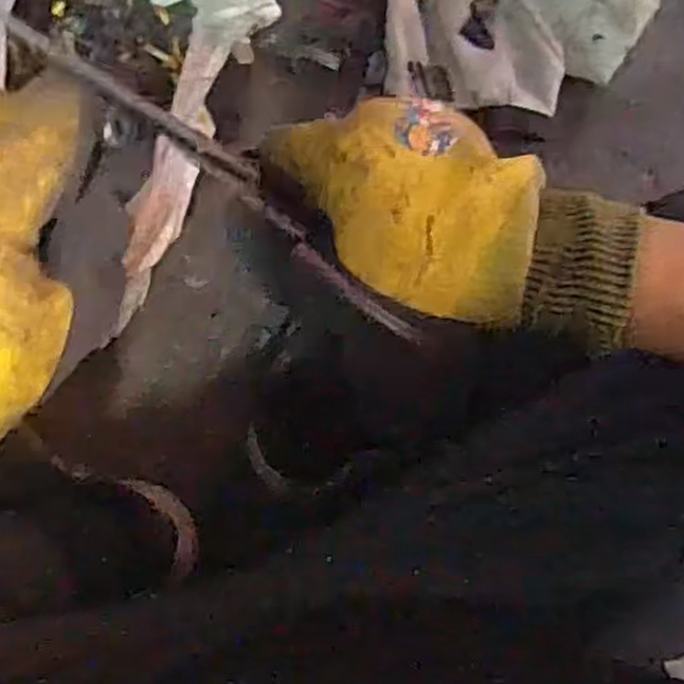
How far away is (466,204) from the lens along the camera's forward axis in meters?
0.30

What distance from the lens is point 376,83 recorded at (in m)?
0.72

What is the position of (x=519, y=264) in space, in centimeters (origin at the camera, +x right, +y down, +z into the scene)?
(6.2, -2.8, 30.2)

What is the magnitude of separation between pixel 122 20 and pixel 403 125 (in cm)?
45.1

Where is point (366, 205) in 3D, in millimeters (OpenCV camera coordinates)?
(8, -49, 295)

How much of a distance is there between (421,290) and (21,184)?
5.65 inches

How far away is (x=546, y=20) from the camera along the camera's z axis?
0.69 m

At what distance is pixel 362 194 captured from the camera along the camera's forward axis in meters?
0.29

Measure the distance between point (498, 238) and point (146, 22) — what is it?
488mm

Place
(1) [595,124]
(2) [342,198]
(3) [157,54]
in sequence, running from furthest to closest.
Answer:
(1) [595,124]
(3) [157,54]
(2) [342,198]

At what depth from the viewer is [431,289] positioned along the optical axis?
0.30 meters

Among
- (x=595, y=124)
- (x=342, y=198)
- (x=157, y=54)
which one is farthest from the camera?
(x=595, y=124)

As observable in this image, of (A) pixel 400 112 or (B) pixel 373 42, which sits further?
(B) pixel 373 42

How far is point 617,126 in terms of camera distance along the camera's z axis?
2.607 ft

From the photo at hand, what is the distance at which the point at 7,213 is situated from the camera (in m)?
0.22

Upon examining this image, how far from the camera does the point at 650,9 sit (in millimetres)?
759

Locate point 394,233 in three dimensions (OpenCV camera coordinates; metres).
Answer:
(0.018, -0.039, 0.296)

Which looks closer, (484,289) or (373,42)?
(484,289)

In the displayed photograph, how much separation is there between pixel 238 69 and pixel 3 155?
50.1 cm

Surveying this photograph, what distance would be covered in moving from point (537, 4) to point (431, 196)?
18.40 inches

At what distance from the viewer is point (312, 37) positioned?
716mm

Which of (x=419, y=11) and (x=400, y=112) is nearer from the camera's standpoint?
(x=400, y=112)

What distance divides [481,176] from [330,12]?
0.48 m
